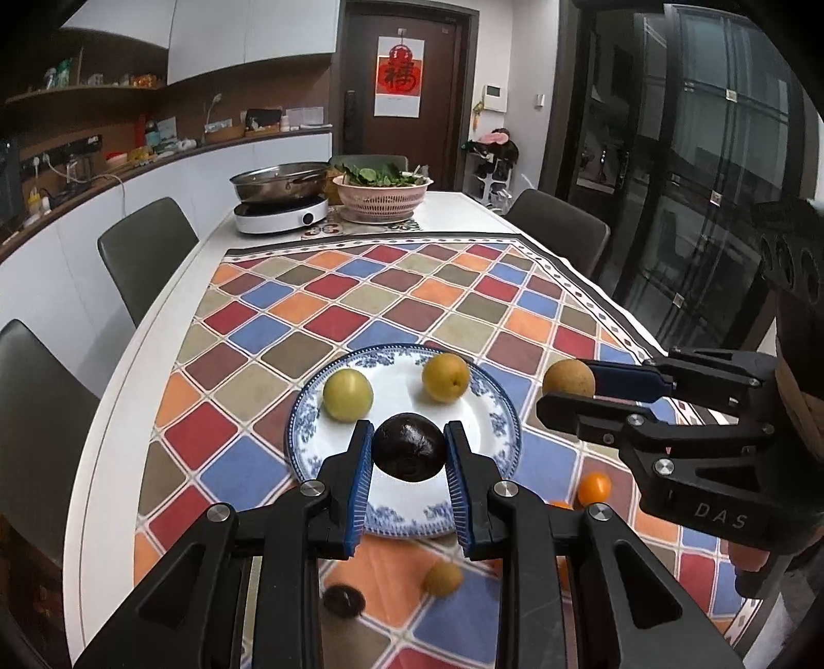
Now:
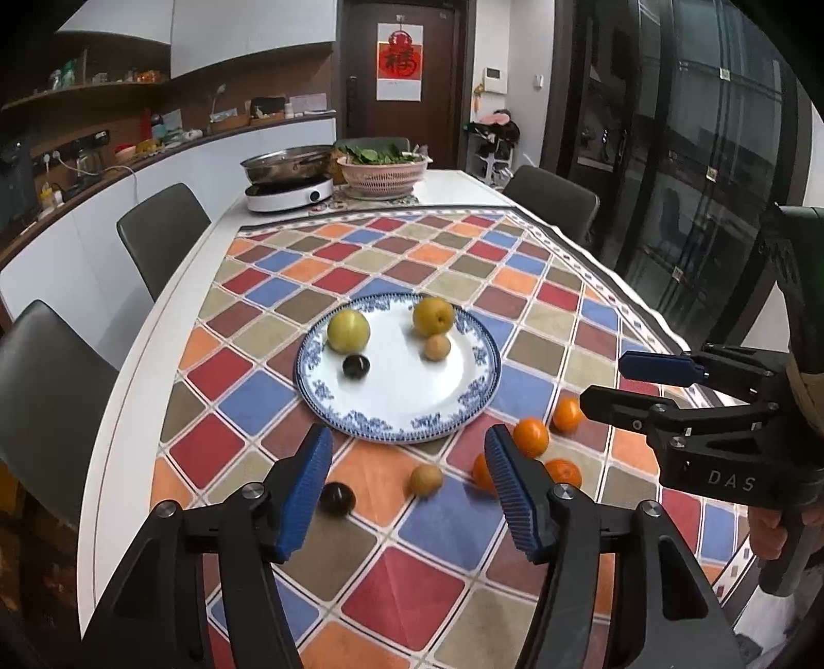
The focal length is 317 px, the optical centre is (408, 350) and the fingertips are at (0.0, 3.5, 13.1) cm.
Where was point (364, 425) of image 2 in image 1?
[371, 516]
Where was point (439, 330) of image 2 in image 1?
[452, 394]
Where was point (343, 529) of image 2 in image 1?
[353, 631]
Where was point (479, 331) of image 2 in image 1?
[496, 393]
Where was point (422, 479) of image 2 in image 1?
[439, 577]
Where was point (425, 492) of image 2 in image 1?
[442, 590]
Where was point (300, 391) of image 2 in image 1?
[293, 468]
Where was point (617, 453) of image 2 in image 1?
[639, 525]
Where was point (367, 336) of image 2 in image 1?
[369, 402]
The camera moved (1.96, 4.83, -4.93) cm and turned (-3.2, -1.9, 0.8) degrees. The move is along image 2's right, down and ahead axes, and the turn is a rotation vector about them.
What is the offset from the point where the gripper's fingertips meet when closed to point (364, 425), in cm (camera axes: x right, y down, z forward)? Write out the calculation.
In image 1: (371, 516)
Lens distortion: too large to triangulate
Depth by eye ≈ 27.4 cm
Right of the camera ≈ -3.9 cm
Down from the camera ≈ 6.7 cm
From the fingertips = (right, down, depth) − fingertips = (-3.9, 6.7, 27.4) − (0.0, 3.5, 13.1) = (-3.9, 3.2, 14.3) cm
Between the fingers? no
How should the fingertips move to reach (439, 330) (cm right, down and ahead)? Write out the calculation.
In image 1: (452, 394)
Lens distortion: small
Corrected for the turn = (452, 394) rotated by (3.2, 1.9, -0.8) degrees = (463, 376)
Parallax in y = 376 − 330 = 46 px
Pixels from centre = 376 − 350 = 26 px
Depth = (focal length × move down − pixels from centre × move ahead) / parallax = (317 × 4.83 − 26 × (-4.93)) / 46 = (1531.11 − (-128.18)) / 46 = 1659.29 / 46 = 36.1 cm
Right of the camera = (x − centre x) × depth / focal length = (439 − 408) × 36.1 / 317 = 3.5 cm
Down from the camera = (y − centre y) × depth / focal length = (330 − 350) × 36.1 / 317 = -2.3 cm
From the fingertips = (right, down, depth) − fingertips = (3.5, -2.3, 36.1) − (0.0, 3.5, 13.1) = (3.5, -5.8, 23.0) cm
Between the fingers? no
